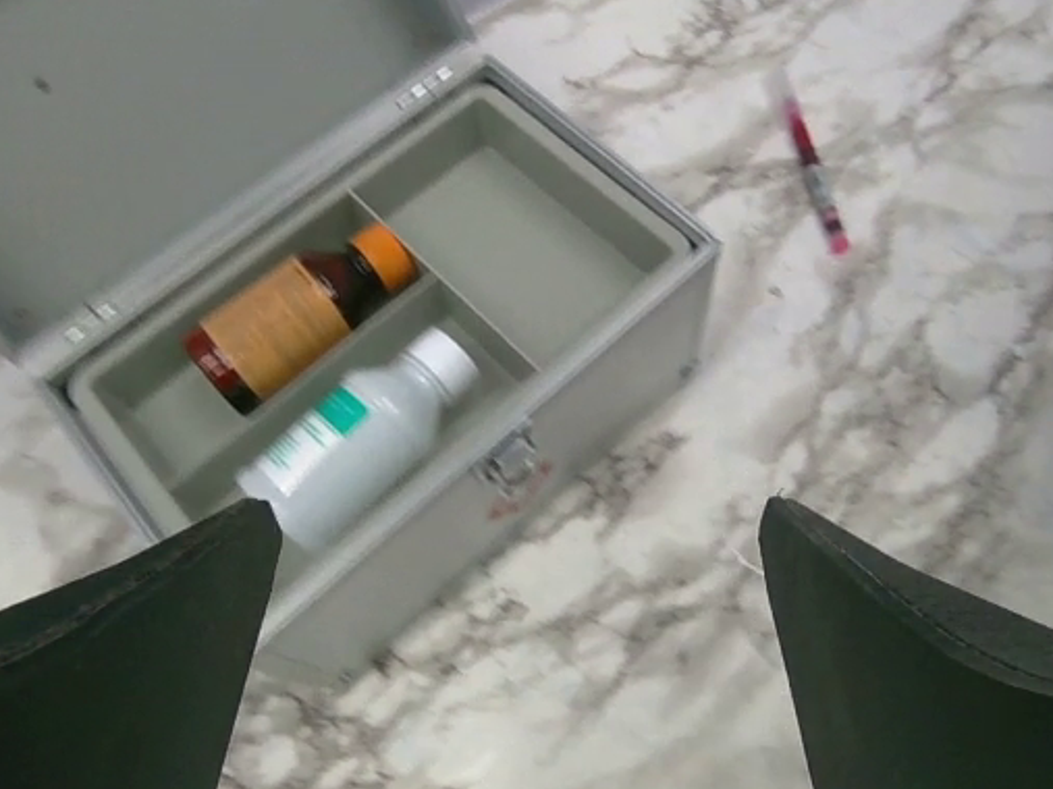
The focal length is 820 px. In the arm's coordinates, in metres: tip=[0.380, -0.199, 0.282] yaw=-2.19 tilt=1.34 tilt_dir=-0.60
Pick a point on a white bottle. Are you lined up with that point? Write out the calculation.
White bottle: at (374, 426)
Going straight down, the gripper lands at: (581, 704)
Offset right in the image ≈ -0.072 m
Offset up in the image ≈ 0.086 m
Image right, in the arm's axes = (cos(yaw), sin(yaw)) = (cos(-2.19), sin(-2.19)) = (-0.580, -0.814)
Image up, in the arm's axes = (-sin(yaw), cos(yaw)) = (0.814, -0.580)
Move = offset right × image right + offset up × image up = -0.072 × (-0.580, -0.814) + 0.086 × (0.814, -0.580) = (0.112, 0.009) m
New position = tip + move = (0.380, -0.199) + (0.112, 0.009) = (0.492, -0.190) m
Distance to move = √(0.112² + 0.009²) = 0.112 m
Lined up (within 0.02 m)? 0.112 ≥ 0.02, so no
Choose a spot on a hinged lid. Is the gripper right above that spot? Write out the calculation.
Hinged lid: at (102, 71)
Going straight down, the gripper lands at: (581, 704)
Offset right in the image ≈ -0.197 m
Offset up in the image ≈ 0.238 m
Image right, in the arm's axes = (cos(yaw), sin(yaw)) = (cos(-2.19), sin(-2.19)) = (-0.580, -0.814)
Image up, in the arm's axes = (-sin(yaw), cos(yaw)) = (0.814, -0.580)
Move = offset right × image right + offset up × image up = -0.197 × (-0.580, -0.814) + 0.238 × (0.814, -0.580) = (0.308, 0.022) m
New position = tip + move = (0.380, -0.199) + (0.308, 0.022) = (0.688, -0.177) m
Distance to move = √(0.308² + 0.022²) = 0.309 m
Lined up (within 0.02 m)? 0.309 ≥ 0.02, so no
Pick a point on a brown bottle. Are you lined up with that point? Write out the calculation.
Brown bottle: at (264, 337)
Going straight down, the gripper lands at: (581, 704)
Offset right in the image ≈ -0.123 m
Offset up in the image ≈ 0.128 m
Image right, in the arm's axes = (cos(yaw), sin(yaw)) = (cos(-2.19), sin(-2.19)) = (-0.580, -0.814)
Image up, in the arm's axes = (-sin(yaw), cos(yaw)) = (0.814, -0.580)
Move = offset right × image right + offset up × image up = -0.123 × (-0.580, -0.814) + 0.128 × (0.814, -0.580) = (0.176, 0.026) m
New position = tip + move = (0.380, -0.199) + (0.176, 0.026) = (0.556, -0.173) m
Distance to move = √(0.176² + 0.026²) = 0.178 m
Lined up (within 0.02 m)? 0.178 ≥ 0.02, so no
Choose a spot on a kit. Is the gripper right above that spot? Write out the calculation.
Kit: at (148, 104)
Going straight down, the gripper lands at: (581, 704)
Offset right in the image ≈ -0.183 m
Offset up in the image ≈ 0.234 m
Image right, in the arm's axes = (cos(yaw), sin(yaw)) = (cos(-2.19), sin(-2.19)) = (-0.580, -0.814)
Image up, in the arm's axes = (-sin(yaw), cos(yaw)) = (0.814, -0.580)
Move = offset right × image right + offset up × image up = -0.183 × (-0.580, -0.814) + 0.234 × (0.814, -0.580) = (0.297, 0.013) m
New position = tip + move = (0.380, -0.199) + (0.297, 0.013) = (0.677, -0.186) m
Distance to move = √(0.297² + 0.013²) = 0.297 m
Lined up (within 0.02 m)? 0.297 ≥ 0.02, so no
